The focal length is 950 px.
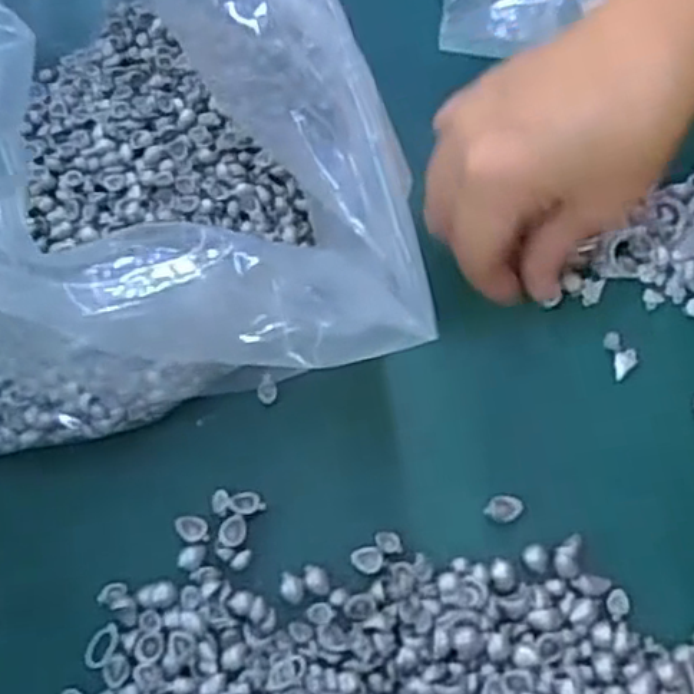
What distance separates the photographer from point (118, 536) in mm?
393

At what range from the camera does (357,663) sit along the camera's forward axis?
0.37 meters

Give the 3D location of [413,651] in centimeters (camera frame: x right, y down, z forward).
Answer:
(2.5, 11.4, 37.2)

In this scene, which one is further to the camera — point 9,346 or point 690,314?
point 690,314

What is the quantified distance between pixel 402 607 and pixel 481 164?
0.17 metres

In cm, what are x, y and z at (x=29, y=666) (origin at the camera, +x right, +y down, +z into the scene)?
(-12.6, 12.5, 37.8)

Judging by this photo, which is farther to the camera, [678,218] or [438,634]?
[678,218]

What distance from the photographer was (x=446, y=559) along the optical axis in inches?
15.31

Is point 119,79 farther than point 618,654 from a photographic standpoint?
Yes

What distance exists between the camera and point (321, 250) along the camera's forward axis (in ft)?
1.09

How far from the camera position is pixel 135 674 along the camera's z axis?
371 mm

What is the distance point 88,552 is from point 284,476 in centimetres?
8.6

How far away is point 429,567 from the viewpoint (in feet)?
1.27

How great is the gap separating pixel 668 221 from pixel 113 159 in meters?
0.25

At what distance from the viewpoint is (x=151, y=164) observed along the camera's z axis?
402 millimetres

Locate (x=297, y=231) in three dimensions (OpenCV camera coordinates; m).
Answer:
(-0.022, -0.051, 0.409)

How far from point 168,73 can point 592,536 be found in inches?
10.50

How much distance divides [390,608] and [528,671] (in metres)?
0.06

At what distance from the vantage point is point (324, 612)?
0.38 m

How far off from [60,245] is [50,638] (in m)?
0.16

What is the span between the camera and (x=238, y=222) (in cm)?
40.5
